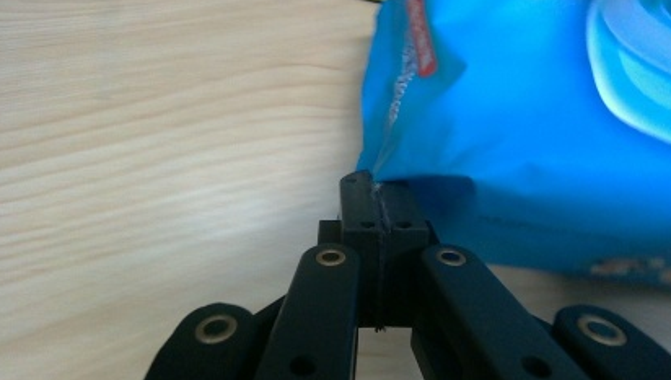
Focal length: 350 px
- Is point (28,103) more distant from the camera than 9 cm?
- yes
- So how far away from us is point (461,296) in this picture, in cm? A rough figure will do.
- roughly 6 cm
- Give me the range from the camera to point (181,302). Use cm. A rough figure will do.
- roughly 13 cm
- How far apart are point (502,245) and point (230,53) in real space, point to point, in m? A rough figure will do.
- roughly 0.16 m
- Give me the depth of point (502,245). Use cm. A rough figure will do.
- roughly 11 cm
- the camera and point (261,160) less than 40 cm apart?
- yes
